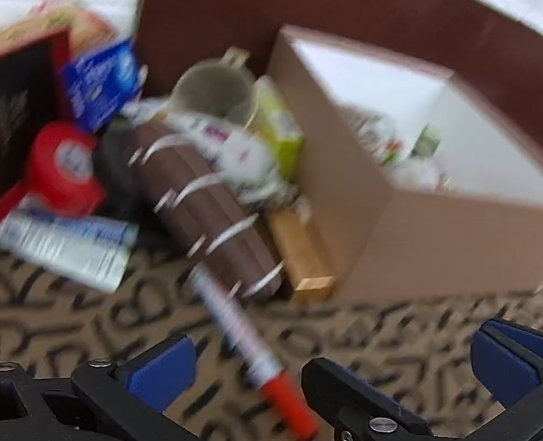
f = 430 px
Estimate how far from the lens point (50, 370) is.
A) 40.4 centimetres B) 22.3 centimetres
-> B
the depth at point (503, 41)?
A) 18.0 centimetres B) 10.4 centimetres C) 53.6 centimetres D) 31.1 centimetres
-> C
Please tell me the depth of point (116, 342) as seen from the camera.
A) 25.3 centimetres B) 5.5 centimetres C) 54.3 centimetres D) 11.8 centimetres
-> A
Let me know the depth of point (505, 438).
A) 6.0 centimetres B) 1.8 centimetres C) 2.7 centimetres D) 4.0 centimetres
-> A
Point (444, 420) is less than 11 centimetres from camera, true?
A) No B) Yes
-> A
